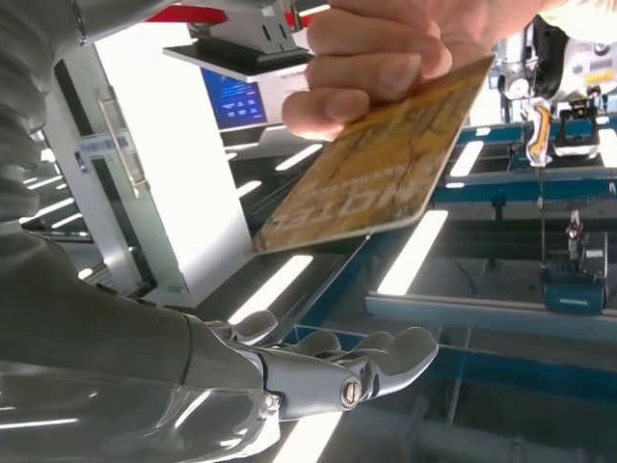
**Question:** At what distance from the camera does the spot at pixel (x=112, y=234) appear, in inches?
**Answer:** 138.7

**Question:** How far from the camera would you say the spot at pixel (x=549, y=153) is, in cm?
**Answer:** 178.0

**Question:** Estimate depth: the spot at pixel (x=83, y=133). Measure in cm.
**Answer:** 320.7

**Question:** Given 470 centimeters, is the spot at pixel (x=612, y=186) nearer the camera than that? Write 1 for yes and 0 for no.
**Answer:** 1

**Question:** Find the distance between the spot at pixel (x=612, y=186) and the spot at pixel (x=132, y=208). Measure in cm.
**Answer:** 382.1

